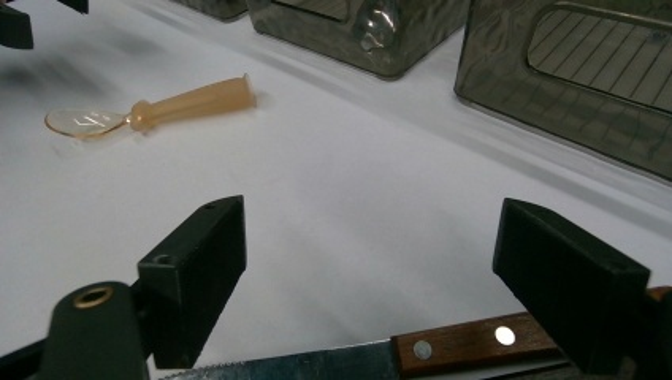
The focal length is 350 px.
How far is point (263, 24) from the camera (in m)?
0.277
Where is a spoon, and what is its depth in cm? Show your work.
Pixel: (227, 95)
Opposite edges: (51, 129), (252, 92)
Size in pixels = sqrt((252 - 51)^2 + (129 - 92)^2) = 204 px
Physical size ≈ 13.4 cm
Distance from the camera = focal length * physical size / size in pixels = 350 * 13.4 / 204 = 23.0 cm
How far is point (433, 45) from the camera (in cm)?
23.9
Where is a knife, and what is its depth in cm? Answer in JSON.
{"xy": [507, 339], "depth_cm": 11.2}
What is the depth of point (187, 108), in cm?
21.8
